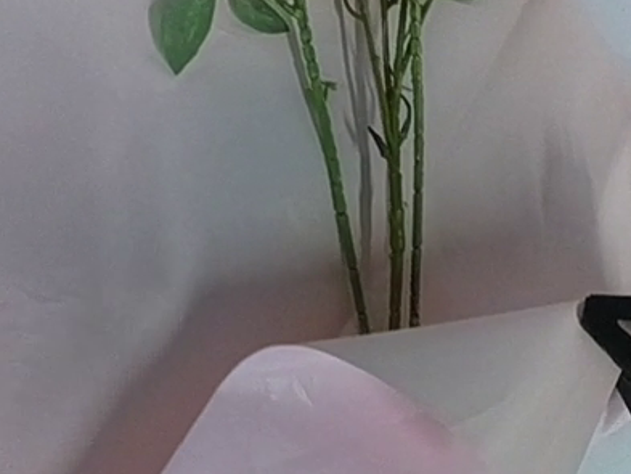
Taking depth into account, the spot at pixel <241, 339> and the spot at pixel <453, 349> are 0.098 m apart.
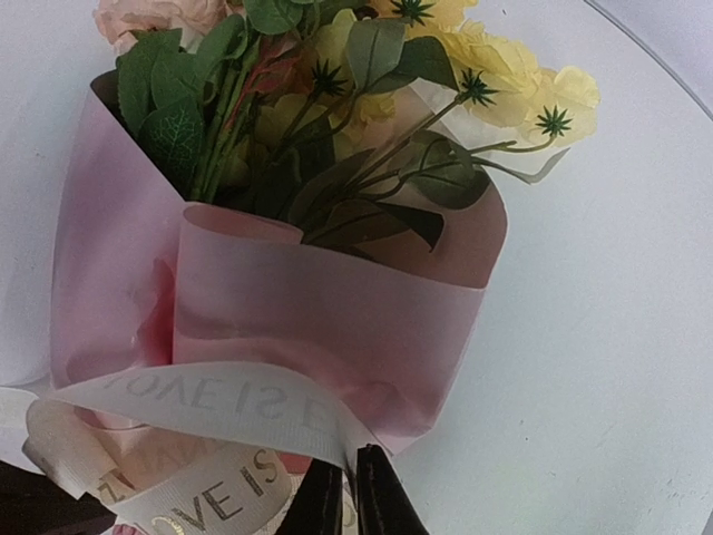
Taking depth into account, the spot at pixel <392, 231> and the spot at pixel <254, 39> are 0.097 m apart.
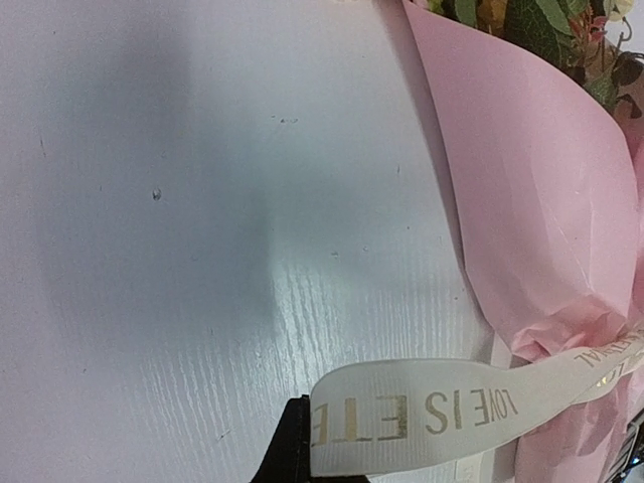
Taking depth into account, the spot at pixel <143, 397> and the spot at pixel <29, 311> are 0.068 m apart.
